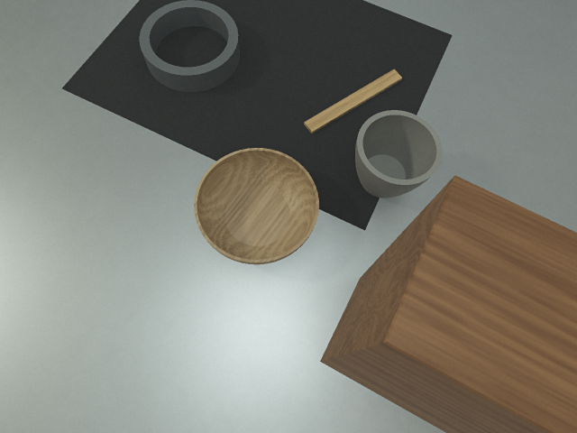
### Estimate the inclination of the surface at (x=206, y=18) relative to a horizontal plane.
~90°

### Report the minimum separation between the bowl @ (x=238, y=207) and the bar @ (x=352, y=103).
~5 centimetres

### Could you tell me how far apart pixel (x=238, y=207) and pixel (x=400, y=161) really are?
~15 centimetres

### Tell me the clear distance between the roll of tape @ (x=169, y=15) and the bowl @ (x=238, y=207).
~9 centimetres

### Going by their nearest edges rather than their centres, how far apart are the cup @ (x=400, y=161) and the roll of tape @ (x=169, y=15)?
~15 centimetres

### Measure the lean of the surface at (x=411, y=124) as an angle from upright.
~5°

